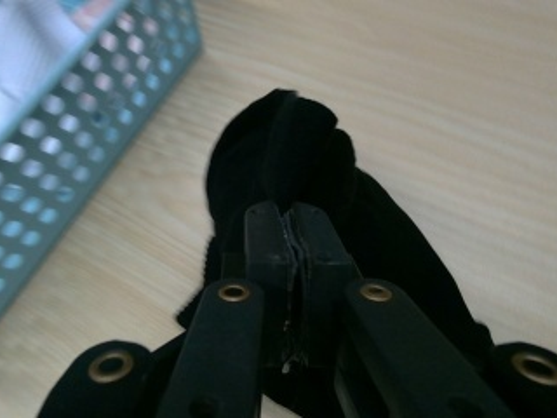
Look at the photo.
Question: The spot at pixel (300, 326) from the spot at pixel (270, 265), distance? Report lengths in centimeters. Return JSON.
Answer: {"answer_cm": 1.6}

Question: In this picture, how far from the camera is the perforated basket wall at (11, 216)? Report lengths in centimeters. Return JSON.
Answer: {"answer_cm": 17.9}

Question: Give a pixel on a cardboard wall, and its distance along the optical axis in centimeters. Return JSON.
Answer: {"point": null, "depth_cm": null}

